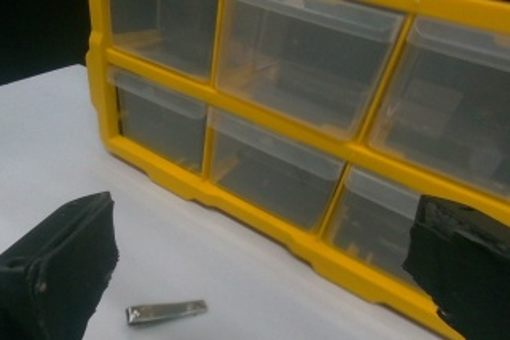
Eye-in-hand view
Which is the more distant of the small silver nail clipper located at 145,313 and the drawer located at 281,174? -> The drawer.
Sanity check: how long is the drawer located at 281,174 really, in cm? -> 10.9 cm.
